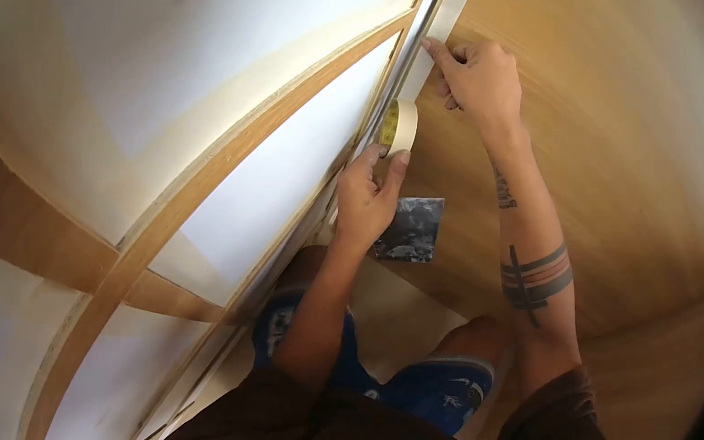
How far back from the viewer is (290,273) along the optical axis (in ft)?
1.876

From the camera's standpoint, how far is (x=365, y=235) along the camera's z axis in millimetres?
346

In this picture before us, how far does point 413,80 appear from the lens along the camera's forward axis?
1.033ft

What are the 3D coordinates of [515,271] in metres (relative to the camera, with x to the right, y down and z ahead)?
(0.180, 0.059, 0.264)

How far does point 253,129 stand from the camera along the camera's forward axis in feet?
0.370

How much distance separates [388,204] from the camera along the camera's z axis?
13.57 inches

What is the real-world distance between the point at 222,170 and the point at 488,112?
243 mm

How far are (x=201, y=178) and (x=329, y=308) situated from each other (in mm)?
308

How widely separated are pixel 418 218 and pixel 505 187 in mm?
138

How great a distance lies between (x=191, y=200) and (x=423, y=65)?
12.33 inches

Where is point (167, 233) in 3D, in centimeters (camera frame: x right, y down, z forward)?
(-7.4, 0.7, 9.5)

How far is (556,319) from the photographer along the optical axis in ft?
0.736

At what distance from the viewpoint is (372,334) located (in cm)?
78.6

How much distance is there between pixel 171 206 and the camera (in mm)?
89

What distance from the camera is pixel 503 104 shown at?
8.93 inches

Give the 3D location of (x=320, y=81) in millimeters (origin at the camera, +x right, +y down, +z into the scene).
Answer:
(-17, -79, 144)
